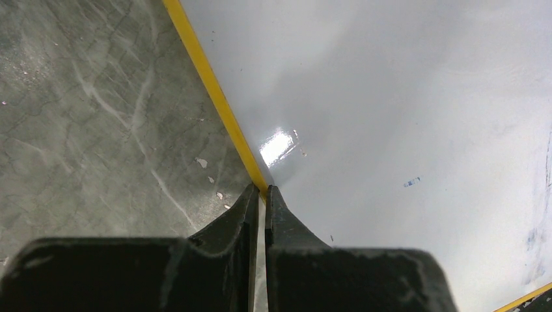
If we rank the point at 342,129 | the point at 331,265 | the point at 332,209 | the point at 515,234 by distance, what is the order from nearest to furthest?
the point at 331,265
the point at 342,129
the point at 332,209
the point at 515,234

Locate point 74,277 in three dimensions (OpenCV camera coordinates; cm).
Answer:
(-2.3, 1.4, 3.1)

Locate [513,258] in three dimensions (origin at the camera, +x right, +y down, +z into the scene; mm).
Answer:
(196, 83, 229)

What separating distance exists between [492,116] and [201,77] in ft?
0.558

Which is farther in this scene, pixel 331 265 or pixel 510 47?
pixel 510 47

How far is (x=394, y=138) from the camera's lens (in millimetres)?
159

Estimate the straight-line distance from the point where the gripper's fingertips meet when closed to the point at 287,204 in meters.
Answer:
0.020

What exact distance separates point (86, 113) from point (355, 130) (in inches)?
5.07

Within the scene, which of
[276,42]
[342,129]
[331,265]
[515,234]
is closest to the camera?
[331,265]

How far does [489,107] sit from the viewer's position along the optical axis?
6.51 inches

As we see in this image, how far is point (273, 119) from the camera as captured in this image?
13.9 cm

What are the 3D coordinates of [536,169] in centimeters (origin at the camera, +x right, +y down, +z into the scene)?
(18.3, 0.8, 19.4)

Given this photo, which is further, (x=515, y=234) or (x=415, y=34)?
(x=515, y=234)

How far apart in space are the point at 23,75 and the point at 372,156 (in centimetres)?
16.7

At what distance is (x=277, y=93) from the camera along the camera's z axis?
0.134 m

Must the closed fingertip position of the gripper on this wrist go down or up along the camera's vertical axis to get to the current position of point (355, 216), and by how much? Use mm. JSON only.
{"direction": "down", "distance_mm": 19}

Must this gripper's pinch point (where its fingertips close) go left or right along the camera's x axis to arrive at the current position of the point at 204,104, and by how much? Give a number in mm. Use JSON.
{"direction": "left", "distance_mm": 27}

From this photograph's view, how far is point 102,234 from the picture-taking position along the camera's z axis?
145 mm

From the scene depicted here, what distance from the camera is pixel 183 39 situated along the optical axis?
115 millimetres

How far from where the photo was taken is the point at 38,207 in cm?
13.1

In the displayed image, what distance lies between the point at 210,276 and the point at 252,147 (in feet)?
0.331

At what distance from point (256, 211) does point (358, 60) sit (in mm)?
88

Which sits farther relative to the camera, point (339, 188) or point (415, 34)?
point (339, 188)

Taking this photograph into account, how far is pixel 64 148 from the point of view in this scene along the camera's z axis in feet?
0.408

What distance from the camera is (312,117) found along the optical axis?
0.470 ft

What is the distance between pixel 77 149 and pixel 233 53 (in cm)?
8.3

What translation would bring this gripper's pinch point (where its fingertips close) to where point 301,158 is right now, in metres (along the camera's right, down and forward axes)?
(0.020, -0.017, 0.002)
